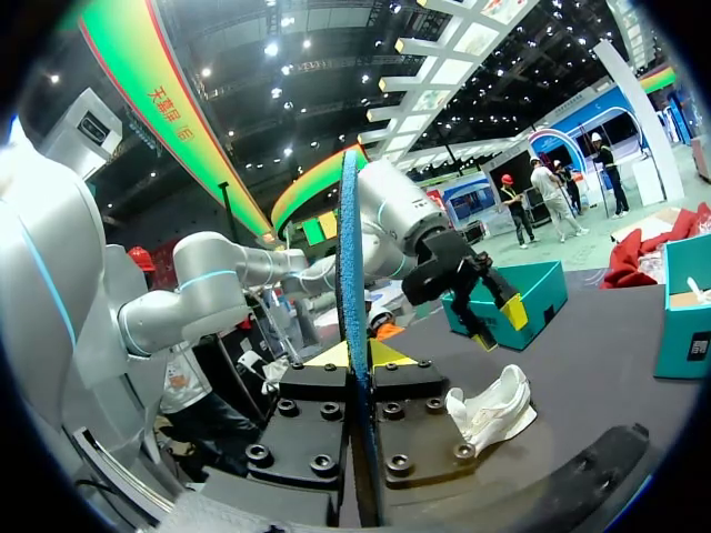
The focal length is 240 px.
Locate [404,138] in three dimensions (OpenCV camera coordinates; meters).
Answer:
(1.701, -4.312, 7.747)

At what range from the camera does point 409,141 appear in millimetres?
7805

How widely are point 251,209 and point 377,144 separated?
494.5 cm

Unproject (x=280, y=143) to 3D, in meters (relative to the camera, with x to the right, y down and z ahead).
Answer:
(-2.375, -3.427, 6.335)

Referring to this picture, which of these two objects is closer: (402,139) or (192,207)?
(192,207)

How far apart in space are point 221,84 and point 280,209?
474.9cm

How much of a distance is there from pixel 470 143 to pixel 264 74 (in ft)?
25.004

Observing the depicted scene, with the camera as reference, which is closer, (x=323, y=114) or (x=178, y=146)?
(x=178, y=146)

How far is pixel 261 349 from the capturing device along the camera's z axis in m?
2.400

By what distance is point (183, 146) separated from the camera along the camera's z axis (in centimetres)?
422.9

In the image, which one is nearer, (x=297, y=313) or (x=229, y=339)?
(x=229, y=339)

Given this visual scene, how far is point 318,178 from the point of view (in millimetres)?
7531

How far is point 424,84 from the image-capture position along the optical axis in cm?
550.9

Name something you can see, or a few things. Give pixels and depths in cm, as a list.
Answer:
- insole (353, 334): 9.4 cm
- shoe (494, 405): 27.0 cm

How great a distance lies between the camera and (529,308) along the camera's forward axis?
0.491 metres

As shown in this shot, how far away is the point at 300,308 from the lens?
405.2 centimetres

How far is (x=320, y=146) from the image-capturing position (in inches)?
280.94

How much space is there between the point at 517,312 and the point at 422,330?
80.1cm
